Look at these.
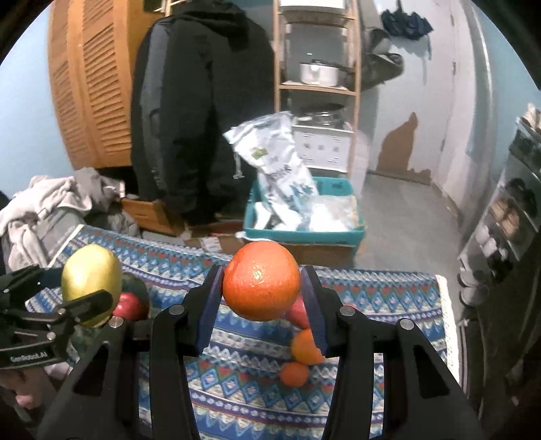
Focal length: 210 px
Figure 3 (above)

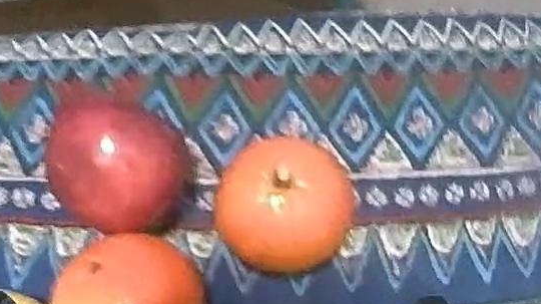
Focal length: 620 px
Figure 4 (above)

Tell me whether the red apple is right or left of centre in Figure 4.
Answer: left
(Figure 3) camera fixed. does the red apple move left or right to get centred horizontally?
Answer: right
